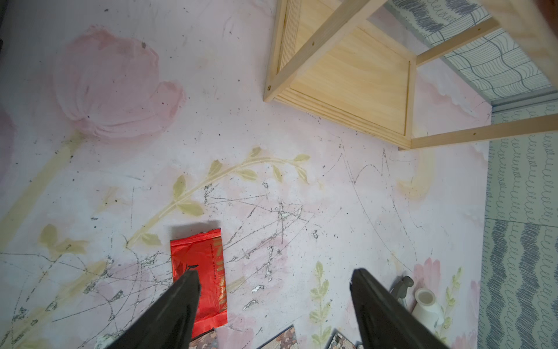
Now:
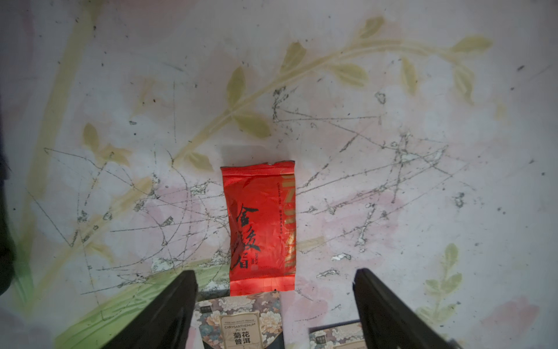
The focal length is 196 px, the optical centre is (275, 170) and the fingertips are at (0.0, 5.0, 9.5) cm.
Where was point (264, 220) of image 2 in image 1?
[202, 272]
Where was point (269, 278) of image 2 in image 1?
[208, 318]
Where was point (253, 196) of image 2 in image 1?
[194, 256]
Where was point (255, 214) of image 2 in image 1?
[196, 269]
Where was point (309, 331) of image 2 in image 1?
out of view
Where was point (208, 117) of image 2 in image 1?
[159, 207]
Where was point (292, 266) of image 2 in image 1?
[224, 303]
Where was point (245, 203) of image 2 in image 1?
[189, 262]
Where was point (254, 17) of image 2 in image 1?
[191, 149]
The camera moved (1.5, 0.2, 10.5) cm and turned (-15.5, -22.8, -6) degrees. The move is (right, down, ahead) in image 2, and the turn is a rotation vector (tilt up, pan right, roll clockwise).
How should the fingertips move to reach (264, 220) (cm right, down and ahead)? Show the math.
Match in image 1: (202, 272)
Lens distortion: small
With the camera's turn undone = (202, 272) rotated by (15.5, 22.8, 6) degrees = (280, 204)
Shift in x = 280 - 264 = 16 px
Pixels from centre = 280 - 275 = 5 px
Depth = (focal length × move right - pixels from centre × move ahead) / shift = (196 × 1.5 - 5 × 10.5) / 16 = (294 - 52.5) / 16 = 241.5 / 16 = 15.1 cm
Right of the camera ≈ -0.8 cm
Down from the camera ≈ 3.6 cm
Offset = (right, down, depth) - fingertips = (-0.8, 3.6, 15.1) - (0.0, 5.0, 9.5) = (-0.8, -1.4, 5.6) cm
Would the fingertips close on that exact spot? no
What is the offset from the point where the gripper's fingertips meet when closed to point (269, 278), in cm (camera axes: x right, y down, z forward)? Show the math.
Match in image 1: (208, 318)
Lens distortion: small, but non-square pixels can throw off triangulation
Depth ≈ 16.1 cm
Right of the camera ≈ -0.5 cm
Down from the camera ≈ 8.4 cm
Offset = (right, down, depth) - fingertips = (-0.5, 8.4, 16.1) - (0.0, 5.0, 9.5) = (-0.5, 3.4, 6.6) cm
Would the fingertips close on that exact spot? no
